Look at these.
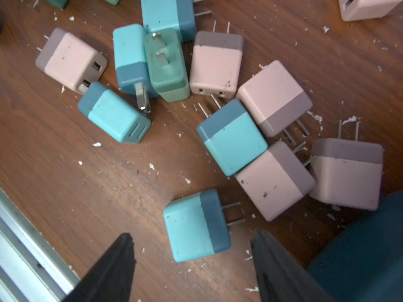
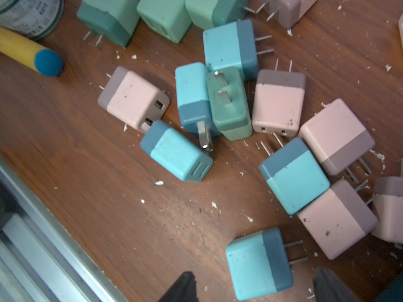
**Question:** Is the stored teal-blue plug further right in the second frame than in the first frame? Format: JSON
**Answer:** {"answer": "yes"}

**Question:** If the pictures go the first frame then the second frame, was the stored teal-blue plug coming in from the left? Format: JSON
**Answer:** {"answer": "yes"}

